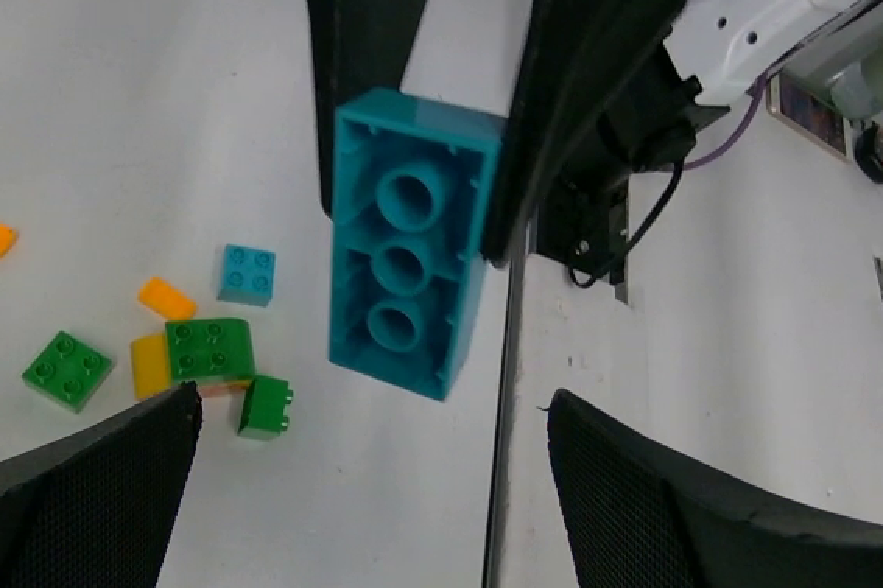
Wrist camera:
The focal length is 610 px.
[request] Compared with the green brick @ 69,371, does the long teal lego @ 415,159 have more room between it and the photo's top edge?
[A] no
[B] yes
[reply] A
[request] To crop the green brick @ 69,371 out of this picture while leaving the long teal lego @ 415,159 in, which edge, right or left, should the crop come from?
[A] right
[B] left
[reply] B
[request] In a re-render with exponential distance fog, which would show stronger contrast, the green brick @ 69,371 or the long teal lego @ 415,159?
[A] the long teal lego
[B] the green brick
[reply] A
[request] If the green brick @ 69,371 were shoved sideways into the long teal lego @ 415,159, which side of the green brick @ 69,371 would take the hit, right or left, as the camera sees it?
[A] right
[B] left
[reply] A
